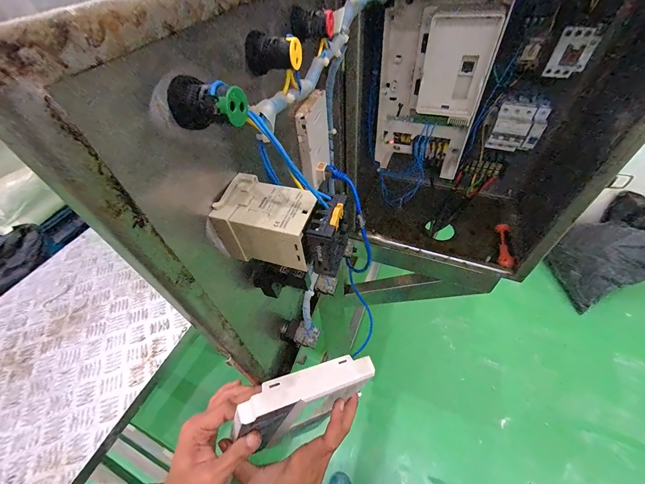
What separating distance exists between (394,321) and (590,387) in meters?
0.83

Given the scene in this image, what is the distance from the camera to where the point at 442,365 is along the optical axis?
137.7 cm

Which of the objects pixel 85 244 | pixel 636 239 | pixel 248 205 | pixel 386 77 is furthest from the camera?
pixel 636 239

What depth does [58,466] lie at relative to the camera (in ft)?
1.42

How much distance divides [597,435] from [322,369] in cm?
168.6

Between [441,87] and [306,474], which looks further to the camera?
[441,87]

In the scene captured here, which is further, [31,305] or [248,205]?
[31,305]

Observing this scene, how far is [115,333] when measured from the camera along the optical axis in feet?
1.88

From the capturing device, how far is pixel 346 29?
30.2cm

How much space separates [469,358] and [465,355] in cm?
2.3

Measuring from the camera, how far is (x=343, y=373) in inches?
11.72

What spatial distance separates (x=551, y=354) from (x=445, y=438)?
2.070 feet

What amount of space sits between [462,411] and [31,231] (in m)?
1.93

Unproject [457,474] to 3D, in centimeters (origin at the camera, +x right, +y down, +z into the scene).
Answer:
(52.8, 90.8, 106.7)

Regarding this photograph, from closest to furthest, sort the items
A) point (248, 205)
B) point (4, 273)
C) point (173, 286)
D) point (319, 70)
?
point (173, 286) → point (248, 205) → point (319, 70) → point (4, 273)

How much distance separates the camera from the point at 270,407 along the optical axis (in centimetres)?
25.7

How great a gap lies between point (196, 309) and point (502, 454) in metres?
1.40

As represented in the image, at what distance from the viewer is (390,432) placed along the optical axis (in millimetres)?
1246

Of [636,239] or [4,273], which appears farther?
[636,239]

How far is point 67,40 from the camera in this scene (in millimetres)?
90

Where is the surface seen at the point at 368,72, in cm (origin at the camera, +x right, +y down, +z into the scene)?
(6.6, -24.3, 39.2)

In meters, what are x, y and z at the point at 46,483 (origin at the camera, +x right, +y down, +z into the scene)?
(-0.424, 0.371, 0.419)

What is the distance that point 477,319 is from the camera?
1.43 meters
